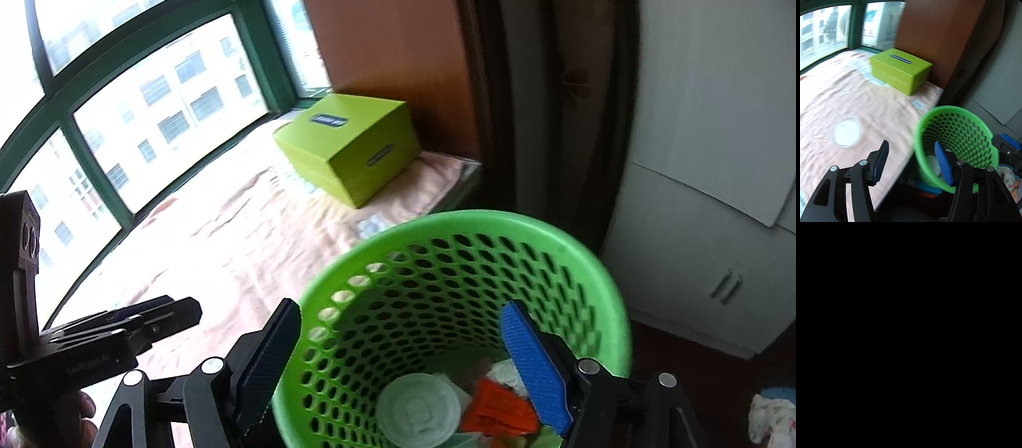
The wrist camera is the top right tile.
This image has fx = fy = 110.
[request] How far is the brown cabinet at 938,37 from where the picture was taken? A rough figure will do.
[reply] 0.33 m
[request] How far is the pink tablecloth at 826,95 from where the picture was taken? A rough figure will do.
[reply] 0.29 m
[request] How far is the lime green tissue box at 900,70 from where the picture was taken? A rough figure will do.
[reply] 0.32 m
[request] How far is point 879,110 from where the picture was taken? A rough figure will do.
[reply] 0.30 m
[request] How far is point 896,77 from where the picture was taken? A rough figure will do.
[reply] 0.35 m
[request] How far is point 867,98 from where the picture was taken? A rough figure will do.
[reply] 0.33 m
